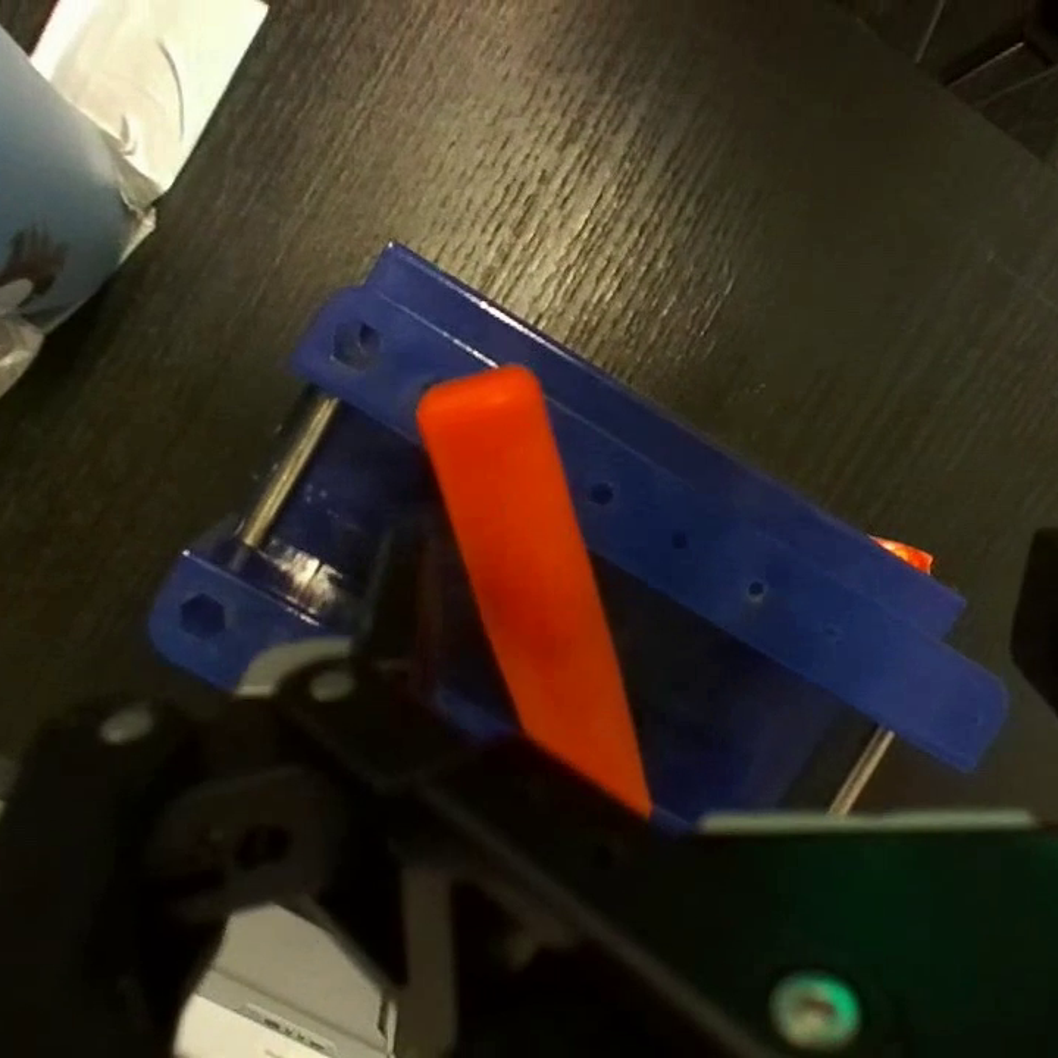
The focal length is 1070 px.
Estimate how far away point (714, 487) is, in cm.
26.2
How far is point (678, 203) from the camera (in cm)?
31.2
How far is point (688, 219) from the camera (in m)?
0.313
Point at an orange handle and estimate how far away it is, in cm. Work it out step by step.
Location: (485, 428)
Edge pixels: (480, 618), (595, 585)
Apparent span = √((595 − 480)² + (618 − 585)²) = 120 px
True span ≈ 1.8 cm
Distance from the camera = focal length × true span / apparent span = 1070 × 1.8 / 120 = 16.1 cm
